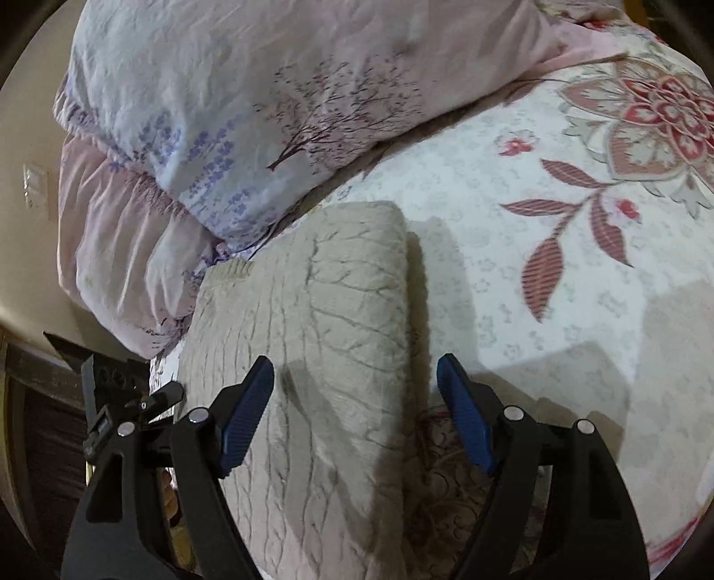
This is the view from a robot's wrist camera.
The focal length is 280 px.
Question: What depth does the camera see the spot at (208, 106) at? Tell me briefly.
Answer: Roughly 14.8 cm from the viewpoint.

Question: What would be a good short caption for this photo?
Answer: Gripper reaching for beige fabric on a bed

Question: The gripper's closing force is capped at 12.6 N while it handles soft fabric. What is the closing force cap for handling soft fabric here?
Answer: The closing force is capped at 12.6 N.

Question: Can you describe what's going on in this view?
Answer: A gripper with two black and blue fingers is reaching over a bed. A beige, knitted-looking piece of fabric lies in front of it on a patterned sheet, with pillows stacked behind. A beige wall is visible at the left.

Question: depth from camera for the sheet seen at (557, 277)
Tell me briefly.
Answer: The depth is 9.5 cm.

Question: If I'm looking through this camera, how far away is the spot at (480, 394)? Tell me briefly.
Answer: 8.2 cm.

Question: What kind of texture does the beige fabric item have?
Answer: It has a ribbed, cable-knit style texture.

